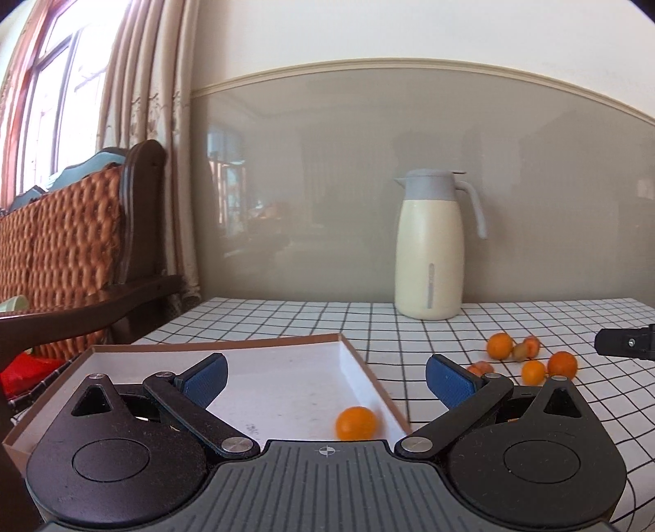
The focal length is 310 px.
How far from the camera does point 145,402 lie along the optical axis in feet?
0.255

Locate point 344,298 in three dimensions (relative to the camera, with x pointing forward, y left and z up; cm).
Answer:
(68.4, -3.8, -3.4)

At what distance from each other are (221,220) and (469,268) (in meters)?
0.586

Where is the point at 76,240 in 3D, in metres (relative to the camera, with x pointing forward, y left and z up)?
(0.556, 0.614, 0.105)

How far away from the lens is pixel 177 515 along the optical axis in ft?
0.120

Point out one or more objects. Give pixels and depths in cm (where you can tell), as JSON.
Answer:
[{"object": "orange", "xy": [356, 423], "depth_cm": 22.2}, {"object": "window", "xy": [45, 102]}]

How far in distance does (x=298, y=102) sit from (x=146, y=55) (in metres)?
0.490

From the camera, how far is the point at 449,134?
1.883 ft

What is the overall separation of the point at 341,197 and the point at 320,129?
0.164 meters

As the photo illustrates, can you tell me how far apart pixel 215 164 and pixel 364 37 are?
1.599ft

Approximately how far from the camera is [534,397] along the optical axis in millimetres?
77

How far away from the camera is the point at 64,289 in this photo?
0.550 meters

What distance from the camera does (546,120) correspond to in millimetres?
515

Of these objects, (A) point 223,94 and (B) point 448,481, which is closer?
(B) point 448,481

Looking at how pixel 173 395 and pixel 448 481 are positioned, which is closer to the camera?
pixel 448 481

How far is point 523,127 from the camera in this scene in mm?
533

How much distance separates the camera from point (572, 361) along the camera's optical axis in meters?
0.267

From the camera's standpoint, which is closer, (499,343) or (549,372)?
(549,372)
